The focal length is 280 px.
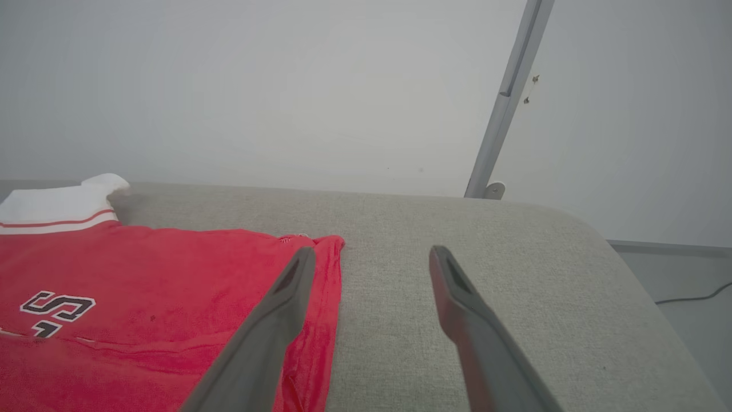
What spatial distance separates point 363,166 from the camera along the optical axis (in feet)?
1.83

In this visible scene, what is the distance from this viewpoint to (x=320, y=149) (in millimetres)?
537

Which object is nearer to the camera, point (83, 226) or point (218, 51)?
point (83, 226)

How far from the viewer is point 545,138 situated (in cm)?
60.1

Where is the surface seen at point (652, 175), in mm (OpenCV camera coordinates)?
(674, -69, 642)

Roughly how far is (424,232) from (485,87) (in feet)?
0.98

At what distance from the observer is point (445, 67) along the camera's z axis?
0.46 m

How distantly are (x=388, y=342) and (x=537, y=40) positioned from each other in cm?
55.5

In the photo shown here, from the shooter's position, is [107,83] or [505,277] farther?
[107,83]

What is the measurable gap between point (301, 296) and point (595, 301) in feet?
1.07

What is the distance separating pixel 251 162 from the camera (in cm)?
54.9

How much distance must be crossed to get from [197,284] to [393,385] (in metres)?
0.19

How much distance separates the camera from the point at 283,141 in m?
0.53

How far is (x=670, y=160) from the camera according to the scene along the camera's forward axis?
61.8 centimetres

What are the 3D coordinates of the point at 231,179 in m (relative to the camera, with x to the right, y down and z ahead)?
(-0.270, -0.052, 0.567)

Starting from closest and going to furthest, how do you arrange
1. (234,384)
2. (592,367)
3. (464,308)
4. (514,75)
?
(234,384) → (464,308) → (592,367) → (514,75)

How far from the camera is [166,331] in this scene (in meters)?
0.23
